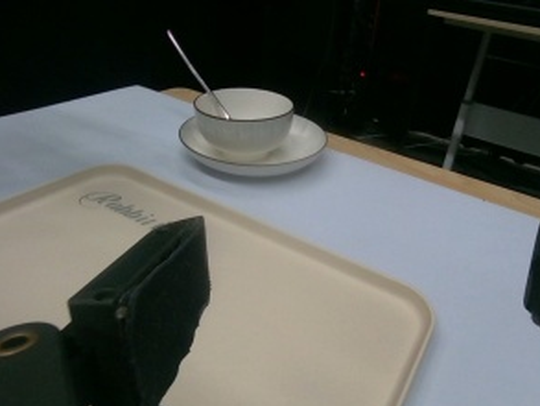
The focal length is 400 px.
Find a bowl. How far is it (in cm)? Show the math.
Pixel: (247, 135)
Edge pixels: (198, 125), (290, 125)
Apparent size = 290 - 198 = 92 px
Real size ≈ 10.1 cm
Distance from the camera = focal length × real size / apparent size = 400 × 10.1 / 92 = 43.9 cm
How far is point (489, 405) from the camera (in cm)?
25.6
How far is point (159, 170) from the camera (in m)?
0.46
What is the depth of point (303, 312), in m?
0.30
